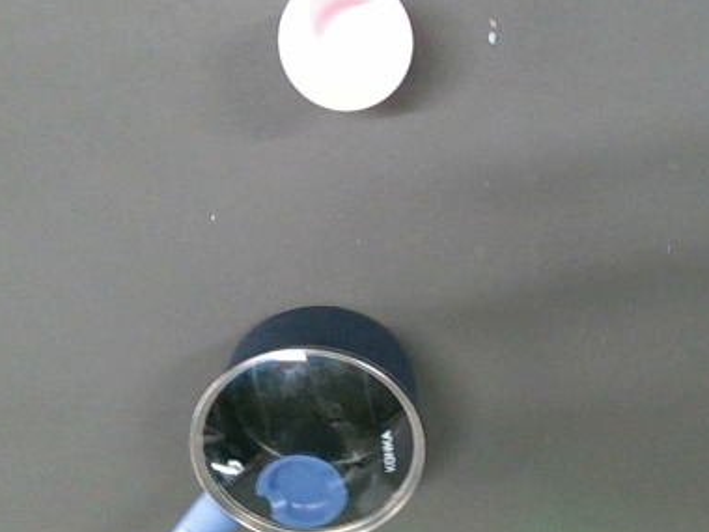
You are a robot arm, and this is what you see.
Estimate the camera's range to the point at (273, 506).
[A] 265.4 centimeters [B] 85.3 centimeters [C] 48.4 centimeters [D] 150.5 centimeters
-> C
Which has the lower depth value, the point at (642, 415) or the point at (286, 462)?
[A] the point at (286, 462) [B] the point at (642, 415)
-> A
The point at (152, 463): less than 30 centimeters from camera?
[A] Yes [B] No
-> B
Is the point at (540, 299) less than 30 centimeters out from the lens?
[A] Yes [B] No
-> B
